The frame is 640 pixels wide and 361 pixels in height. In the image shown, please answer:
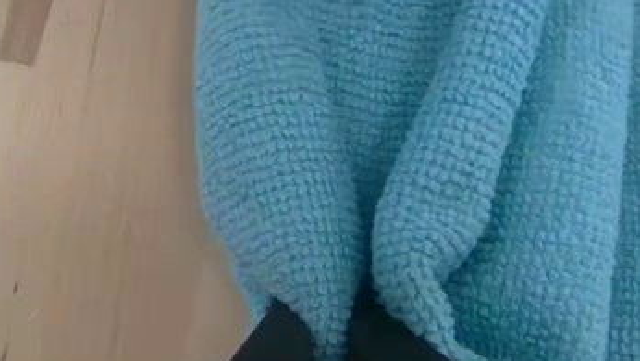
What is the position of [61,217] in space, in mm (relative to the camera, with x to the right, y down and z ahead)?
(-48, 7, 107)

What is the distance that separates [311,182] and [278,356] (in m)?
0.037

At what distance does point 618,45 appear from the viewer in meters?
0.128

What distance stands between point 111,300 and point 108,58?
0.153 feet

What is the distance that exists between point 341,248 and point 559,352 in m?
0.042

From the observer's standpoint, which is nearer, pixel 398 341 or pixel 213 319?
pixel 398 341

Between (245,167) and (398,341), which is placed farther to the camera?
(245,167)

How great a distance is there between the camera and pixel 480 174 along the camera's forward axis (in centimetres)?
11.0

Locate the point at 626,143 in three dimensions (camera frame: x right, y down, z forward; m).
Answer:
(0.061, -0.007, 0.129)

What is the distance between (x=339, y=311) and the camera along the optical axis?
100 millimetres

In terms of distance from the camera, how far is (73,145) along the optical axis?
0.110 meters

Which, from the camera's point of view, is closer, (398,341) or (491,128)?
(398,341)

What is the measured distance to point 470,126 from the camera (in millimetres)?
111

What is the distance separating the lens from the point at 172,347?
0.106 metres

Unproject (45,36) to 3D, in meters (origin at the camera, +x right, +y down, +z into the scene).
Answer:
(-0.054, -0.028, 0.114)

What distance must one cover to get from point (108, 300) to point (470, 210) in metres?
0.067

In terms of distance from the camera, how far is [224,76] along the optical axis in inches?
4.41

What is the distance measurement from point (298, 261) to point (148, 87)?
45 millimetres

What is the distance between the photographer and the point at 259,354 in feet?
0.257

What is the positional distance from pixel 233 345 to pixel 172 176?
3.4cm

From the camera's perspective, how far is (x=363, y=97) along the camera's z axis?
121mm
